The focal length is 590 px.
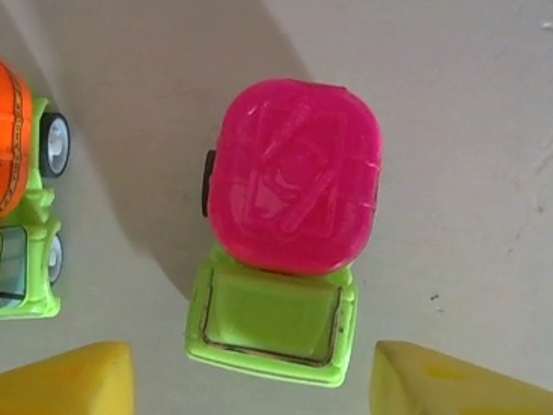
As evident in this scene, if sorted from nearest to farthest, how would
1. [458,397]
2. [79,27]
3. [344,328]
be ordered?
[458,397]
[344,328]
[79,27]

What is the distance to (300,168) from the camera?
85 millimetres

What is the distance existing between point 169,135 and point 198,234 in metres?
0.02

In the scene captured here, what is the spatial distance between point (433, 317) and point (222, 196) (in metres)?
0.06

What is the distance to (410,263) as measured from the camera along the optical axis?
12.0cm

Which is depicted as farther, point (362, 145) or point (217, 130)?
point (217, 130)

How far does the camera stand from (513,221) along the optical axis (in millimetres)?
120

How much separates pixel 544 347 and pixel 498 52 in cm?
5.9

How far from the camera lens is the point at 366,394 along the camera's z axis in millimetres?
121

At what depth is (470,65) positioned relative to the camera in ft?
0.39

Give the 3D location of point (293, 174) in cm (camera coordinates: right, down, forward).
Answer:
(0.2, -0.5, 8.5)

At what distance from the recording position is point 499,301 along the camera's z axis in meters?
0.12

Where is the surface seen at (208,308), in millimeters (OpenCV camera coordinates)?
(-11, 16, 93)

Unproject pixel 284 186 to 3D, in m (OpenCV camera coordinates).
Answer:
(0.001, -0.003, 0.085)

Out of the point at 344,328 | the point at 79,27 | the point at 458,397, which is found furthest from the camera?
the point at 79,27

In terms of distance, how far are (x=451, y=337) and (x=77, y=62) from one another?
0.09 m

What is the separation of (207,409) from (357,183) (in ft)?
0.20

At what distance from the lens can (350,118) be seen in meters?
0.09

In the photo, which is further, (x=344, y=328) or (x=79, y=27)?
(x=79, y=27)

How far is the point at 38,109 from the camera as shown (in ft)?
0.35

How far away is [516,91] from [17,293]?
4.02 inches

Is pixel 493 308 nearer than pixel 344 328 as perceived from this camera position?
No

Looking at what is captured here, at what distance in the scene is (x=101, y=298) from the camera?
120 mm
